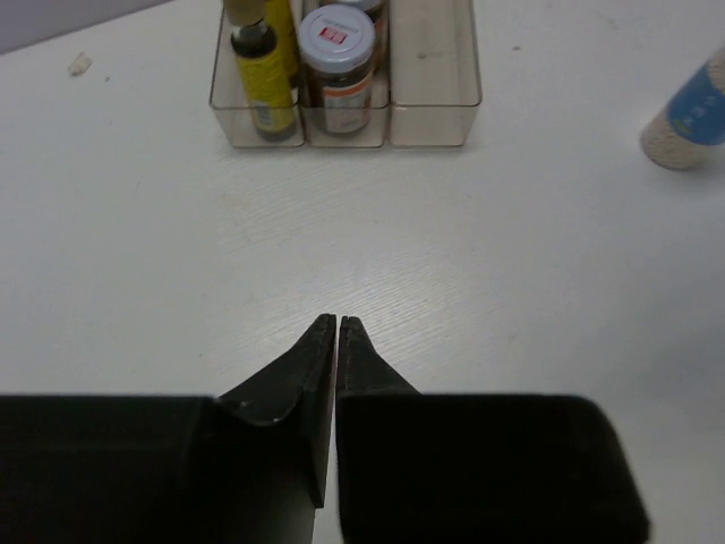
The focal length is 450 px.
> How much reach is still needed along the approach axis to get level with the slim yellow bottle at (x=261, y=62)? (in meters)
The slim yellow bottle at (x=261, y=62) is 0.271 meters ahead.
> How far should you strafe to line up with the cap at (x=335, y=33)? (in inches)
It's 0.4 inches to the left.
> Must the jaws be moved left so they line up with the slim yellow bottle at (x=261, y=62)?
Yes
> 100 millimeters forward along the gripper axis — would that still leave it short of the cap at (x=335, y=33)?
Yes
